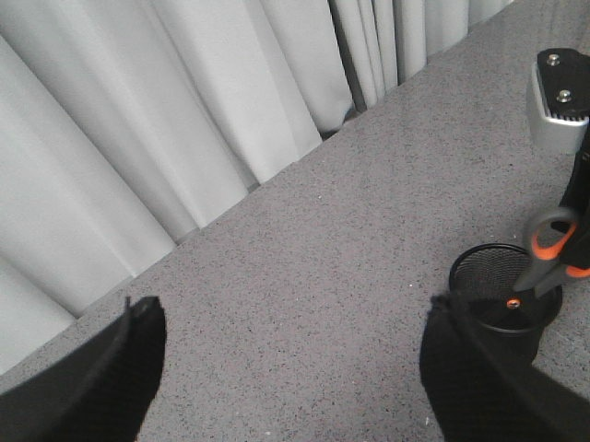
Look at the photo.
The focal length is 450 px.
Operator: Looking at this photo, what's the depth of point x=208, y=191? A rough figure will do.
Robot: Approx. 64 centimetres
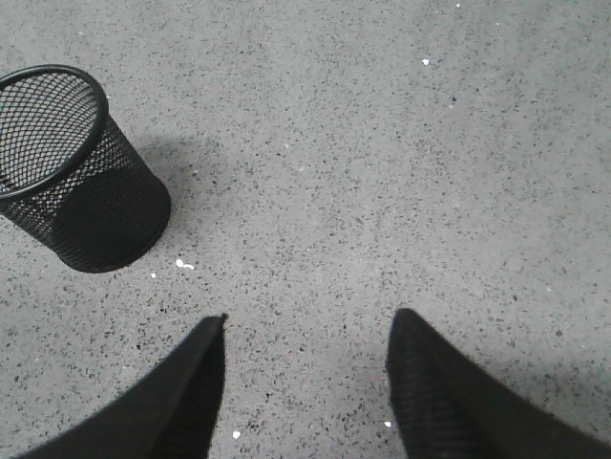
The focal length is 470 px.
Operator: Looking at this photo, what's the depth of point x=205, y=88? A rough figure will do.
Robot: Approx. 38 centimetres
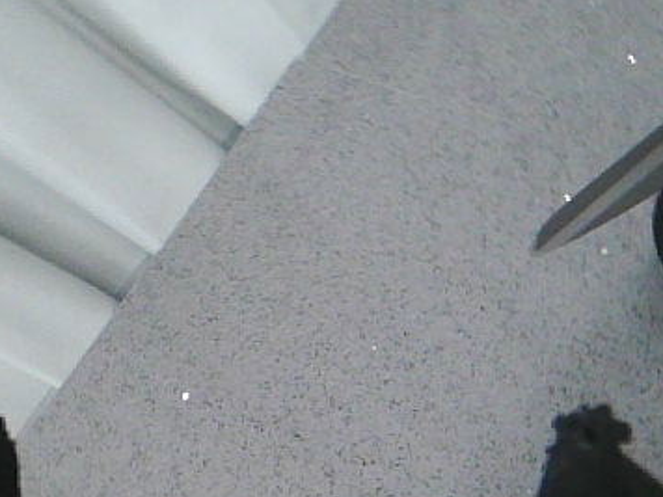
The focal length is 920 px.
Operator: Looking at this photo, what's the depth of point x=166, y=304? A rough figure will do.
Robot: Approx. 61 centimetres
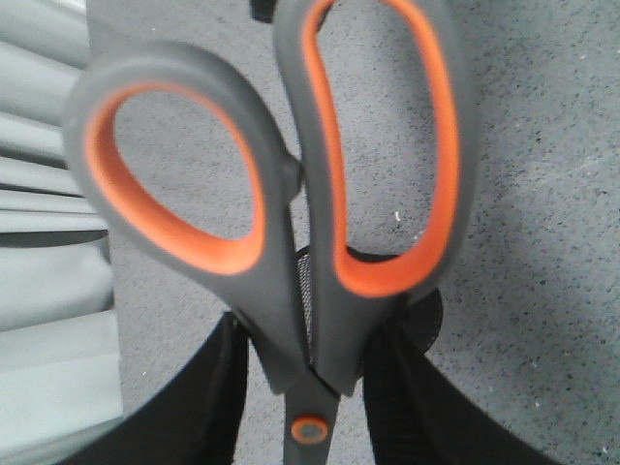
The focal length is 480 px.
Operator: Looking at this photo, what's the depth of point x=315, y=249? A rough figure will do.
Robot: Approx. 10 centimetres
